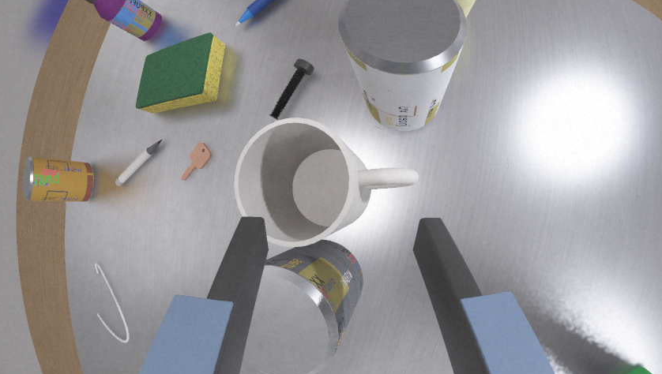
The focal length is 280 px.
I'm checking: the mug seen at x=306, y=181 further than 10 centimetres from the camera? yes
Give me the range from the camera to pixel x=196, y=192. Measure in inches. Around 11.1 inches.
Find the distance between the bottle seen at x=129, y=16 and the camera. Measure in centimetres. 26.4 centimetres, roughly.
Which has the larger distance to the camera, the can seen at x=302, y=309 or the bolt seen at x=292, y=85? The bolt sits farther back.
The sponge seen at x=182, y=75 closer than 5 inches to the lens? no
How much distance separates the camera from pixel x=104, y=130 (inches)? Looks like 13.3 inches.
